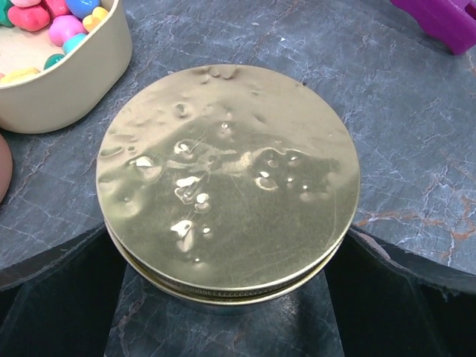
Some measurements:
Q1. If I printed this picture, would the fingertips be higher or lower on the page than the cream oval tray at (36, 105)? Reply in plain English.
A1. In the picture, the fingertips appear lower than the cream oval tray at (36, 105).

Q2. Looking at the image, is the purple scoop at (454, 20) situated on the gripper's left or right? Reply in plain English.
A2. Right for the purple scoop at (454, 20).

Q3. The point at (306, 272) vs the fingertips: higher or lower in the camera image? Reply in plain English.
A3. In the camera image, the point at (306, 272) appears lower than the fingertips.

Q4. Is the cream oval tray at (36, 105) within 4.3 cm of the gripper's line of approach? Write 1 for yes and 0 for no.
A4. 0

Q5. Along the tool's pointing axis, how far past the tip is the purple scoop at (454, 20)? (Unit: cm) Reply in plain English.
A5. 12.1 cm forward.

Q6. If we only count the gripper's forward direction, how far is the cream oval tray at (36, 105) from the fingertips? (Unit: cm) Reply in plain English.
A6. It's 4.7 cm.

